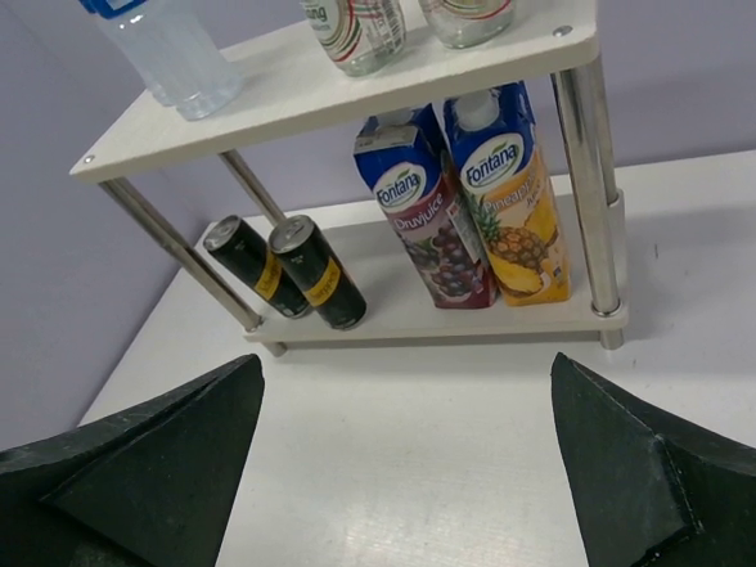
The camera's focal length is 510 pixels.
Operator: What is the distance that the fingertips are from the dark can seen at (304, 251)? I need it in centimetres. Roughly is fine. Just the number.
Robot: 40
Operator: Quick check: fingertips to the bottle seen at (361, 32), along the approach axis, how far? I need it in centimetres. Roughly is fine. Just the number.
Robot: 29
